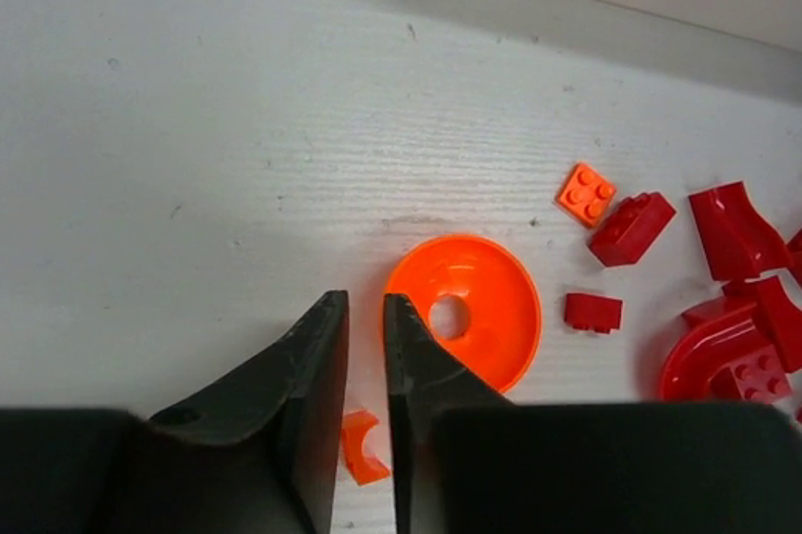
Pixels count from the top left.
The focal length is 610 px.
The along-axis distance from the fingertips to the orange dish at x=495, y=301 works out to 1.9 centimetres.
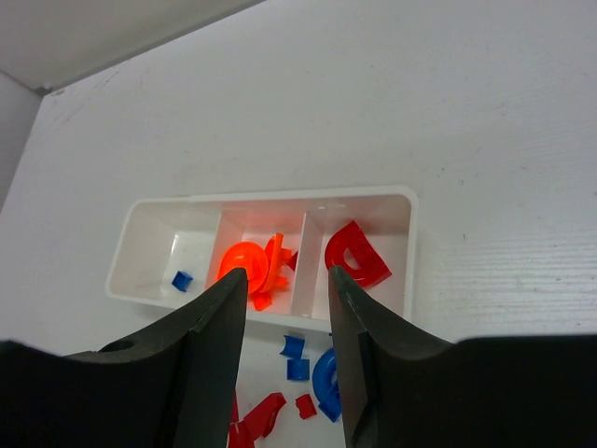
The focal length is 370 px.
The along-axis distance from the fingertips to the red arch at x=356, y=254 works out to 8.2 centimetres.
